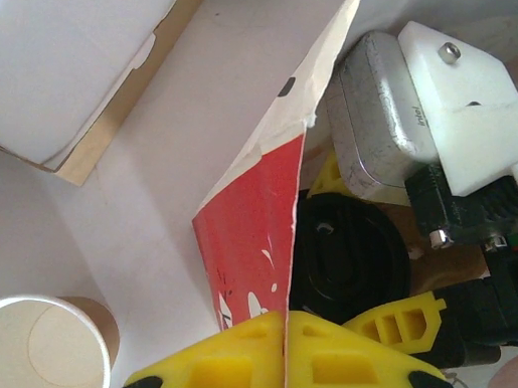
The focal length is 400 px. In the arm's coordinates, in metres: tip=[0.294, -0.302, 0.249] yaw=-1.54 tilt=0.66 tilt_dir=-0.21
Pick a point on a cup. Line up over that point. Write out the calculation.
Cup: at (29, 367)
Where the gripper would land: (234, 284)
Gap right in the picture: about -0.145 m
Gap up in the picture: about -0.054 m
Picture right, in the arm's axes = (cos(yaw), sin(yaw)) = (cos(-1.54), sin(-1.54)) = (0.031, -1.000)
Picture up, in the arm's axes = (-sin(yaw), cos(yaw)) = (1.000, 0.031)
Move = gap right * picture right + gap up * picture up = -0.145 * (0.031, -1.000) + (-0.054) * (1.000, 0.031) = (-0.058, 0.143) m
Goal = tip + move = (0.294, -0.302) + (-0.058, 0.143) = (0.236, -0.159) m
Distance to move = sqrt((-0.058)^2 + 0.143^2) = 0.154 m
Lined up already (within 0.02 m)? 0.154 >= 0.02, so no
